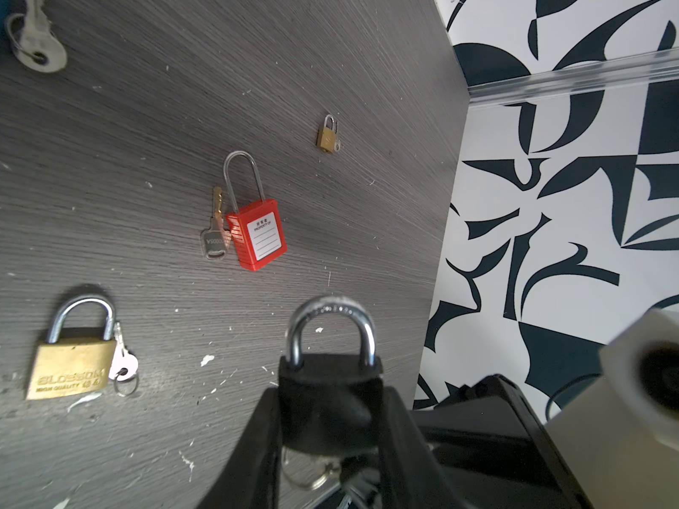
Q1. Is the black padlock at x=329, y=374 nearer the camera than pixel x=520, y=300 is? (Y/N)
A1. Y

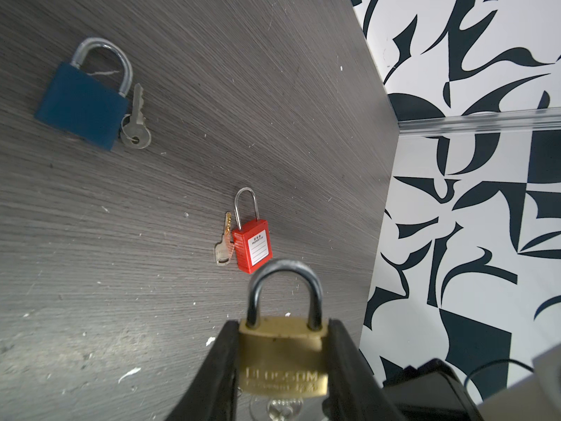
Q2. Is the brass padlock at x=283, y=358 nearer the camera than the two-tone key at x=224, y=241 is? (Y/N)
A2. Y

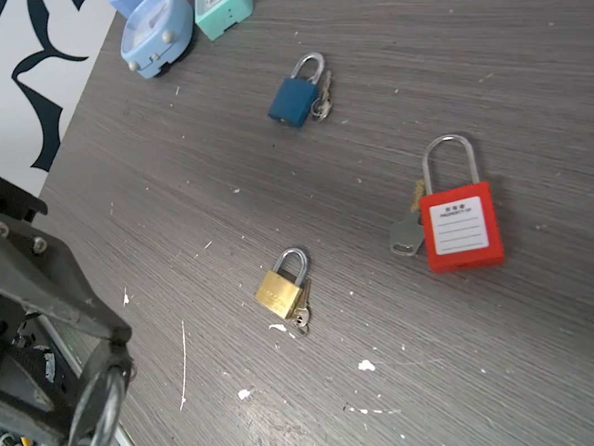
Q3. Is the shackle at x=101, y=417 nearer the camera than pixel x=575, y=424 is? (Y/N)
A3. Y

